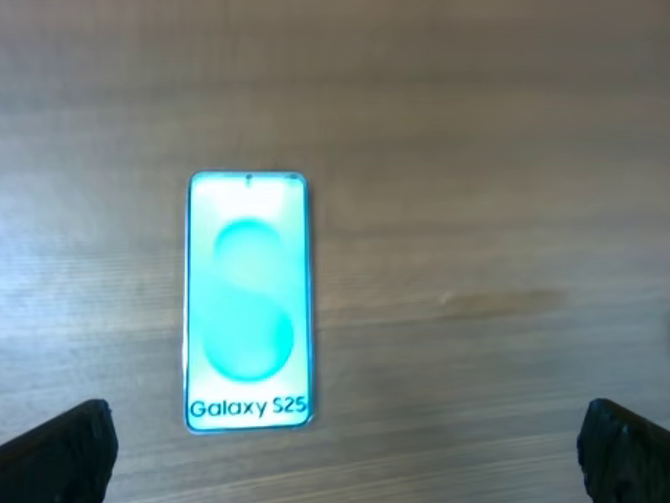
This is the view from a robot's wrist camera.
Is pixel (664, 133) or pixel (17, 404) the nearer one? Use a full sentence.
Out of pixel (664, 133) and pixel (17, 404), closest to the camera is pixel (17, 404).

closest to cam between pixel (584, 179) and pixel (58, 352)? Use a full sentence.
In this photo, of pixel (584, 179) and pixel (58, 352), the one closer to the camera is pixel (58, 352).

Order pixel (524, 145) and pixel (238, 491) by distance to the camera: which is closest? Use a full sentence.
From the camera's viewpoint, the closer of pixel (524, 145) and pixel (238, 491) is pixel (238, 491).

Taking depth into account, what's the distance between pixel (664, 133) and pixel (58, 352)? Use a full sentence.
The vector from pixel (664, 133) to pixel (58, 352) has a length of 42.3 centimeters.

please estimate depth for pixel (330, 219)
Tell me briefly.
The camera's distance to pixel (330, 219) comes out to 29.7 centimeters.

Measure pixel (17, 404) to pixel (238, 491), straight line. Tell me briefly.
The estimated distance from pixel (238, 491) to pixel (17, 404) is 12.8 centimeters.

